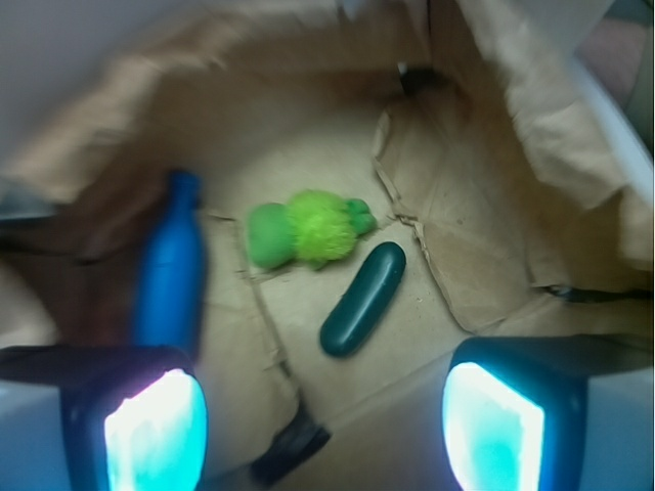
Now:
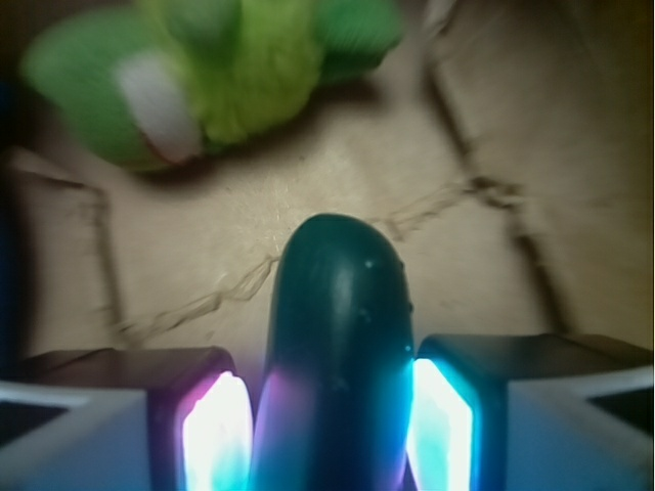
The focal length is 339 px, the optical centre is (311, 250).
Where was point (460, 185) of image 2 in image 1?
[391, 216]
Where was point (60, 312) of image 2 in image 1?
[226, 274]
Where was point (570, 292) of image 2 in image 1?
[437, 261]
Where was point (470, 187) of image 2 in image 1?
[395, 217]
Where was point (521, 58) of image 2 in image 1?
[421, 157]
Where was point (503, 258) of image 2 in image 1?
[410, 247]
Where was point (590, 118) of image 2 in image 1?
[455, 182]
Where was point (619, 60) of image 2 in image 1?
[472, 152]
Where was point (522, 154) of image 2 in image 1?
[419, 202]
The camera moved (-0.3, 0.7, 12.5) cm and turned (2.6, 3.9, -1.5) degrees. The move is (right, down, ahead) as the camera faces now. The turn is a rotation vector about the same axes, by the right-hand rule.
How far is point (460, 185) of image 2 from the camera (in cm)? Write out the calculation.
Same point in image 1: (391, 216)
Lens distortion: small
Without the rotation = (391, 216) rotated by (-2.6, -3.9, 1.5) degrees = (367, 234)
Shift in x = 367 - 460 = -93 px
Pixels from centre = 367 - 311 = 56 px
Depth = (focal length × move right - pixels from centre × move ahead) / shift = (339 × (-0.3) - 56 × 12.5) / (-93) = (-101.7 - 700) / (-93) = -801.7 / (-93) = 8.6 cm
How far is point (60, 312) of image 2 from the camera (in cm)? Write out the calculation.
Same point in image 1: (226, 274)
Lens distortion: too large to triangulate
Depth ≈ 8.4 cm
